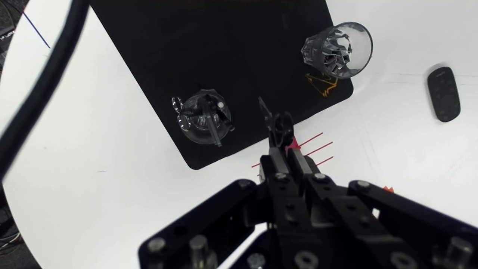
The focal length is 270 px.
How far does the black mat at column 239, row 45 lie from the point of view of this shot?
495 mm

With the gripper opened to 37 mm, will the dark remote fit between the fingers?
no

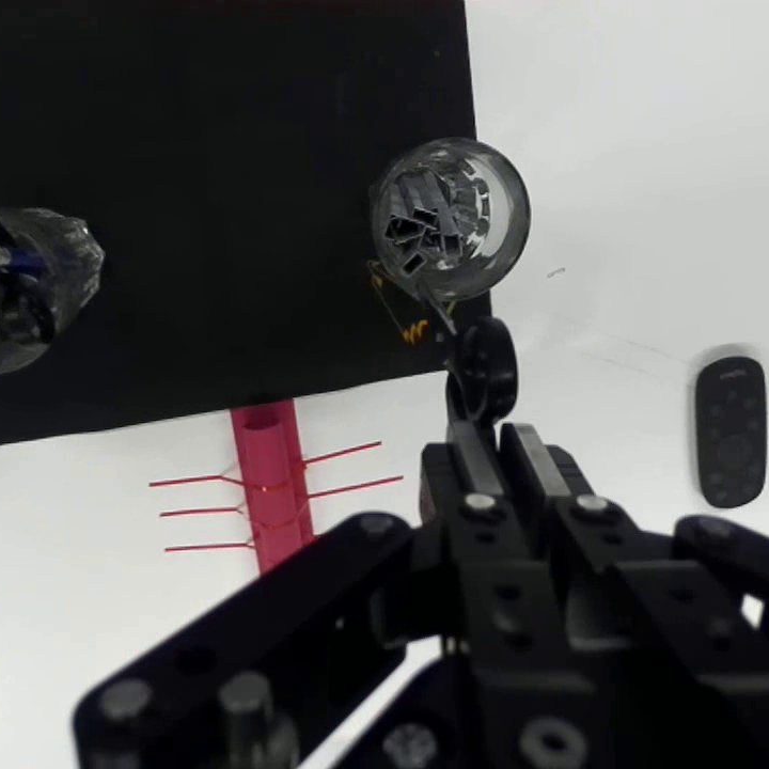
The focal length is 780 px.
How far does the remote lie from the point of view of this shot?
566 mm

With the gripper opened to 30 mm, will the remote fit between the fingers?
no

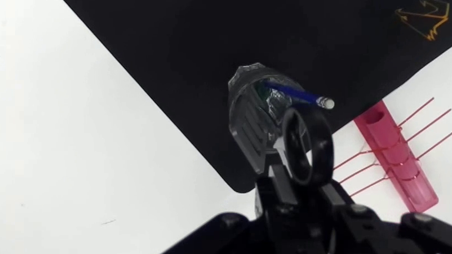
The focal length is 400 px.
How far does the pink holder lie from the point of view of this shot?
528 mm

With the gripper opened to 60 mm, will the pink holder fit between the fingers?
yes

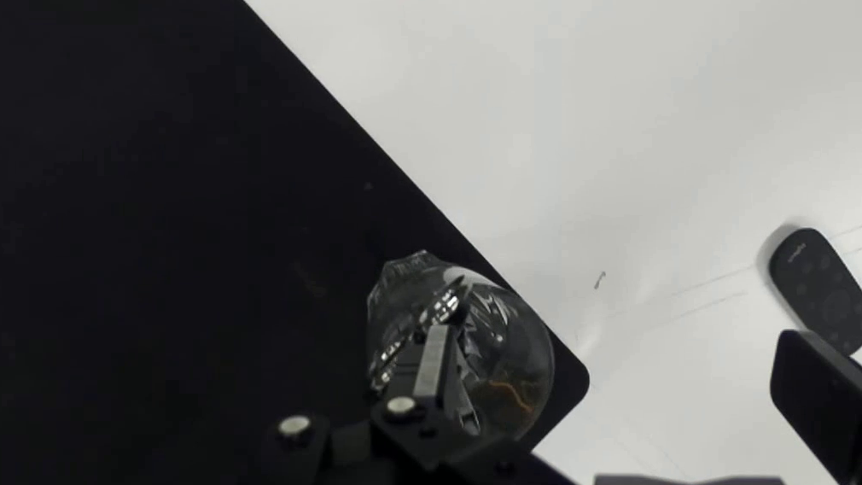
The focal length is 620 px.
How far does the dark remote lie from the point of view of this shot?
470 mm

